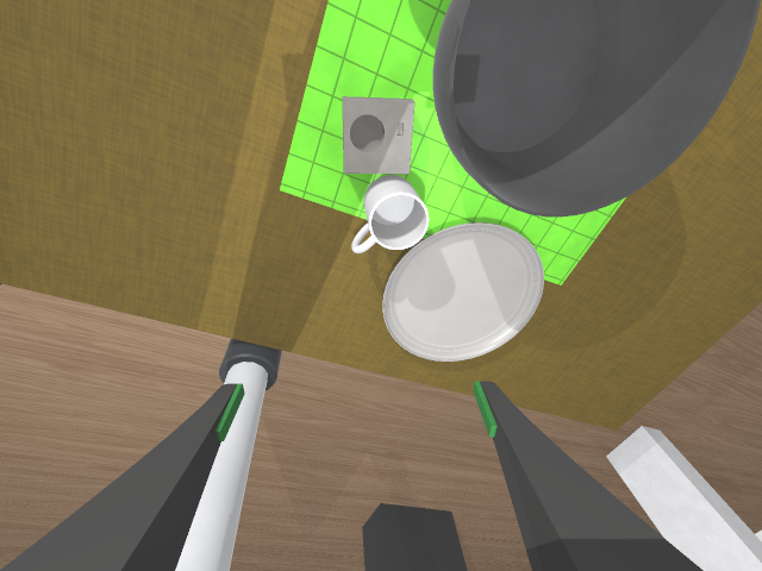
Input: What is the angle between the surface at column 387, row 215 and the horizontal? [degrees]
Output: 0 degrees
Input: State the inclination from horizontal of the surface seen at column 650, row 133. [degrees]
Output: 85 degrees
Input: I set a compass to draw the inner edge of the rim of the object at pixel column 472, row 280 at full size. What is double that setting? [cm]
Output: 24.8 centimetres
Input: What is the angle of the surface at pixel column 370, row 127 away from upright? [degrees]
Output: 90 degrees
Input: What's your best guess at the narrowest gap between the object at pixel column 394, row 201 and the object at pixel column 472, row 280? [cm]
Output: 3.1 centimetres
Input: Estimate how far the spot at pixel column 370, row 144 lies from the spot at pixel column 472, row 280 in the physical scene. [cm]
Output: 25.2 centimetres
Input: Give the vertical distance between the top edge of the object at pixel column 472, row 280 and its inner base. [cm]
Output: 1.5 centimetres
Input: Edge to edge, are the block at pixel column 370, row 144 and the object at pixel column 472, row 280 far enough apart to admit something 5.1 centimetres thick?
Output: yes
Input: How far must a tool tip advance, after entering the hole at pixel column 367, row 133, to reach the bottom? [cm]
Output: 1.7 centimetres
